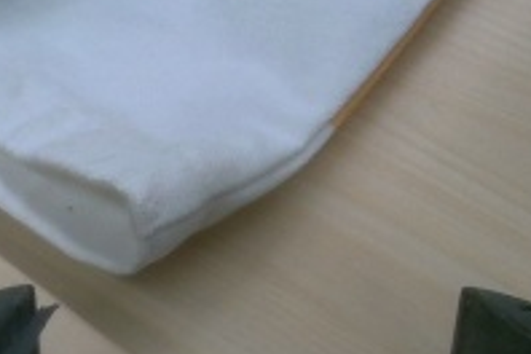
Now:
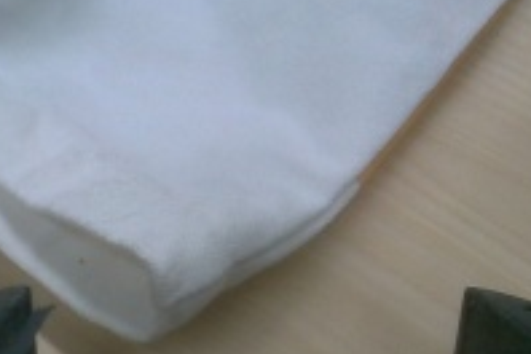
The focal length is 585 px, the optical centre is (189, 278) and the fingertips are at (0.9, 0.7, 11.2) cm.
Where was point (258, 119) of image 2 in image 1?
[233, 72]
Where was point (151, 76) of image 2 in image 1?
[129, 39]
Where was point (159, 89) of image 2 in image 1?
[137, 51]
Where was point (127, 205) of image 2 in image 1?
[107, 149]
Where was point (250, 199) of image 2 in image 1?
[226, 141]
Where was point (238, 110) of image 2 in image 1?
[214, 65]
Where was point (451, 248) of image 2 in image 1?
[429, 187]
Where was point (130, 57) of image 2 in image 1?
[109, 23]
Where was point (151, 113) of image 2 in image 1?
[130, 74]
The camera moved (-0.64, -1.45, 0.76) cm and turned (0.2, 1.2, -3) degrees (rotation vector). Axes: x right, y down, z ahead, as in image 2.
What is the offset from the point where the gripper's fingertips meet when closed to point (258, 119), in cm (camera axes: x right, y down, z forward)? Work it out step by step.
In image 1: (233, 72)
Lens distortion: small
With the camera's turn undone = (233, 72) rotated by (-0.2, -1.2, 3) degrees = (231, 77)
Disparity in y = 77 - 119 = -42 px
Pixels from centre = 77 - 278 = -201 px
Depth = (focal length * move down - pixels from centre * move ahead) / disparity = (585 * (-1.45) - (-201) * 0.76) / (-42) = (-848.25 - (-152.76)) / (-42) = -695.49 / (-42) = 16.6 cm
Right of the camera = (x - centre x) * depth / focal length = (258 - 189) * 16.6 / 585 = 2.0 cm
Down from the camera = (y - centre y) * depth / focal length = (119 - 278) * 16.6 / 585 = -4.5 cm
Offset = (right, down, depth) - fingertips = (2.0, -4.5, 16.6) - (0.9, 0.7, 11.2) = (1.1, -5.2, 5.4) cm
Between the fingers? no
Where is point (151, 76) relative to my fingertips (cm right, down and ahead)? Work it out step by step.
In image 1: (129, 39)
Lens distortion: small
With the camera's turn undone = (129, 39) rotated by (-0.2, -1.2, 3) degrees = (129, 38)
Disparity in y = 38 - 76 = -38 px
Pixels from centre = 38 - 278 = -240 px
Depth = (focal length * move down - pixels from centre * move ahead) / disparity = (585 * (-1.45) - (-240) * 0.76) / (-38) = (-848.25 - (-182.4)) / (-38) = -665.85 / (-38) = 17.5 cm
Right of the camera = (x - centre x) * depth / focal length = (151 - 189) * 17.5 / 585 = -1.1 cm
Down from the camera = (y - centre y) * depth / focal length = (76 - 278) * 17.5 / 585 = -6.0 cm
Offset = (right, down, depth) - fingertips = (-1.1, -6.0, 17.5) - (0.9, 0.7, 11.2) = (-2.0, -6.7, 6.3) cm
Between the fingers? no
